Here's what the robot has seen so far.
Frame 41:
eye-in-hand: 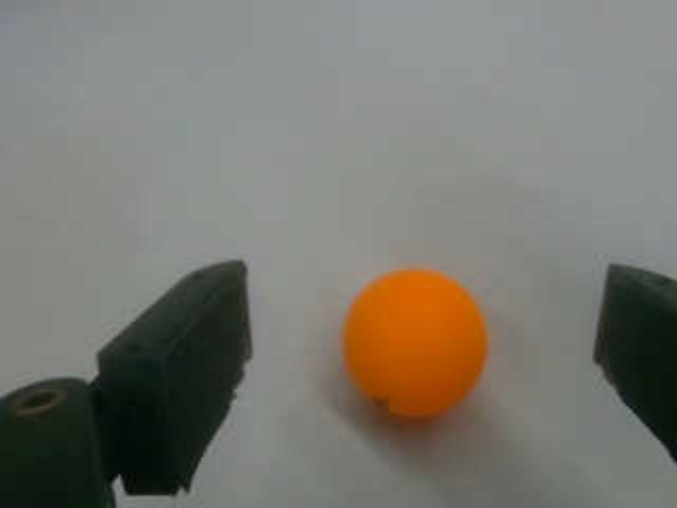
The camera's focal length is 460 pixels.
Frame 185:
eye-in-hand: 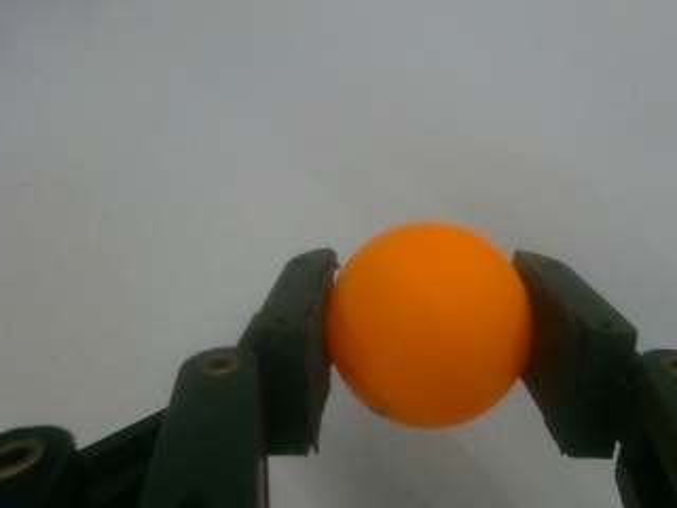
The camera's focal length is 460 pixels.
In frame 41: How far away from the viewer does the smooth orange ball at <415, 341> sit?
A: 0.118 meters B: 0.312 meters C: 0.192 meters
A
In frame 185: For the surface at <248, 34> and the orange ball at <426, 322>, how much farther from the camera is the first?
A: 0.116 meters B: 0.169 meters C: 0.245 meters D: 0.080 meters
B
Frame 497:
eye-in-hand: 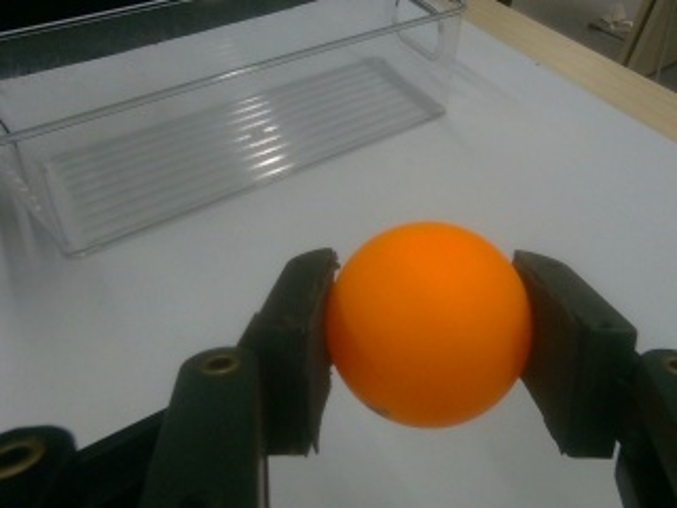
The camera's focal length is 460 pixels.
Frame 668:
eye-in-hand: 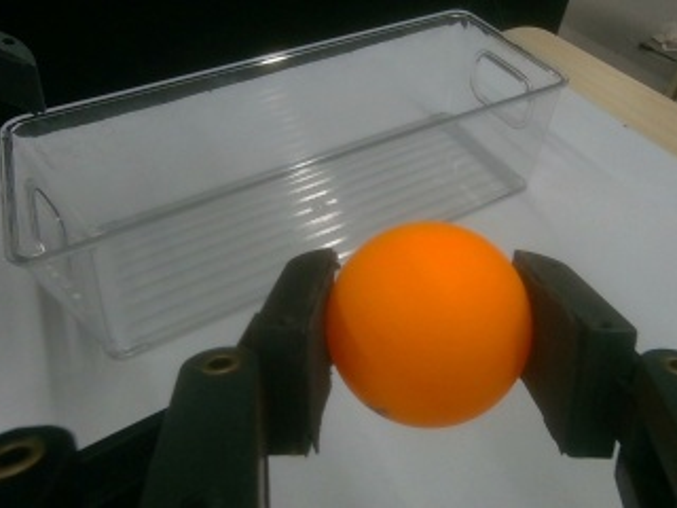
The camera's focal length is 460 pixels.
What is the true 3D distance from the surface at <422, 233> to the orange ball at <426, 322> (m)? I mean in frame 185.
0.017 meters
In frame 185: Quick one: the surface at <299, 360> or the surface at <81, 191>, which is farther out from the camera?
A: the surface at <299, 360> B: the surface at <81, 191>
B
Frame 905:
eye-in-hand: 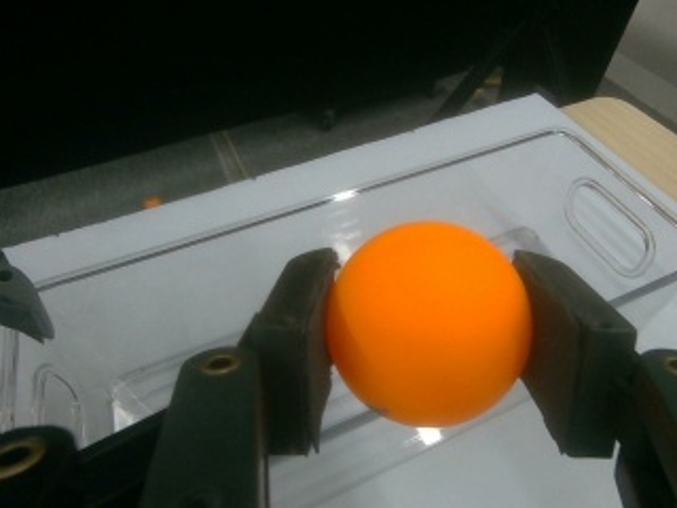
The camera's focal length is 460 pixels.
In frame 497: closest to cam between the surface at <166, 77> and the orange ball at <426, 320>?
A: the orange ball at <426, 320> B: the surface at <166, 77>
A
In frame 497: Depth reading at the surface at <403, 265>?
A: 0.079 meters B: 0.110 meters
A
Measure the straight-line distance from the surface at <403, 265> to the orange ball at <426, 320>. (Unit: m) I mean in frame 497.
0.011 meters
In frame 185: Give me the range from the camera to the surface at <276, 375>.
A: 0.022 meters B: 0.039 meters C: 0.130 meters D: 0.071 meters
D
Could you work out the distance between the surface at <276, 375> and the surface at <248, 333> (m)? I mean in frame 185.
0.008 meters
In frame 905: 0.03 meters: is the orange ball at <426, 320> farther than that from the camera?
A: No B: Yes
B
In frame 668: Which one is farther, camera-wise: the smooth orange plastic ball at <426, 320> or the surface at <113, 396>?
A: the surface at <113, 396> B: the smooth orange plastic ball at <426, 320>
A
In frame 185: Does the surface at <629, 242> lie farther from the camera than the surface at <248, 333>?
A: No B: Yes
B
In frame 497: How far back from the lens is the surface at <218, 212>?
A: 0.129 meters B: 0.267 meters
B
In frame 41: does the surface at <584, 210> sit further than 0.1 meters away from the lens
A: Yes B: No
A
